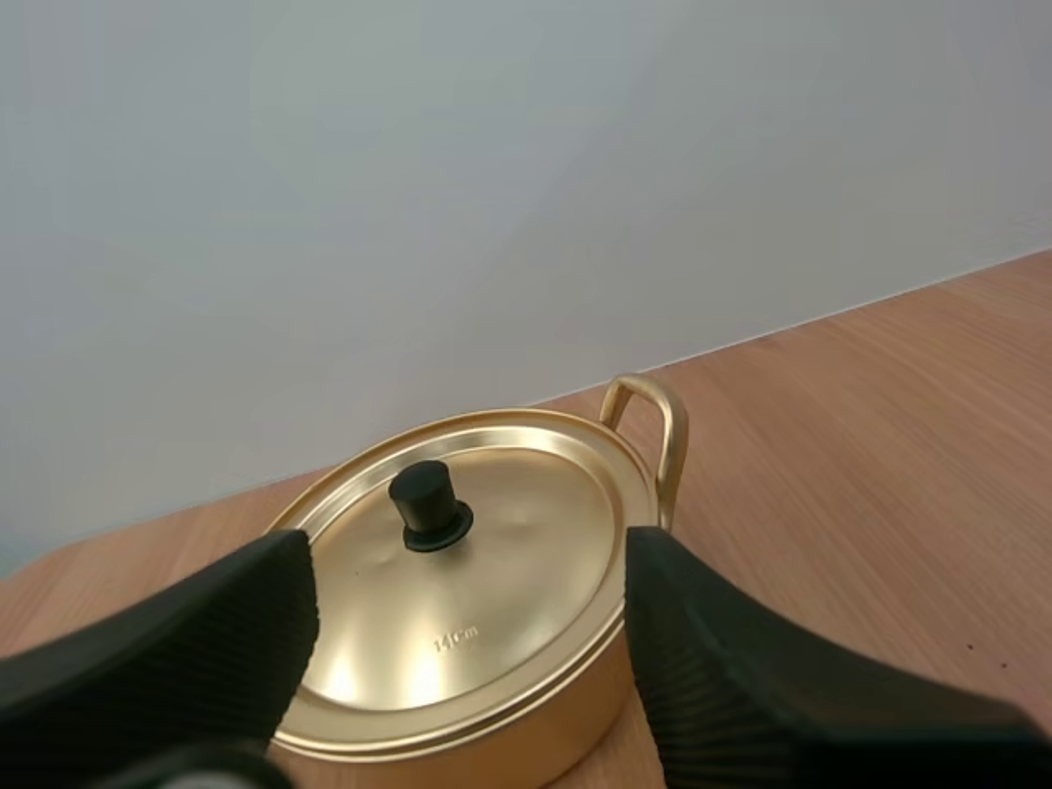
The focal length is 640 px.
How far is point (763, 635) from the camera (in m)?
0.073
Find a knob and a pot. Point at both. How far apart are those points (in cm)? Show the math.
Knob: pixel (429, 507), depth ≈ 22.8 cm
Pot: pixel (553, 747), depth ≈ 20.2 cm
Gap across the image ≈ 8.4 cm
Depth gap = 22.8 − 20.2 = 2.6 cm
Distance = √(gap across the image² + depth gap²) = √(8.4² + 2.6²) = 8.8 cm
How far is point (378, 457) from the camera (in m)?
0.307
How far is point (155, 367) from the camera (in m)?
0.401
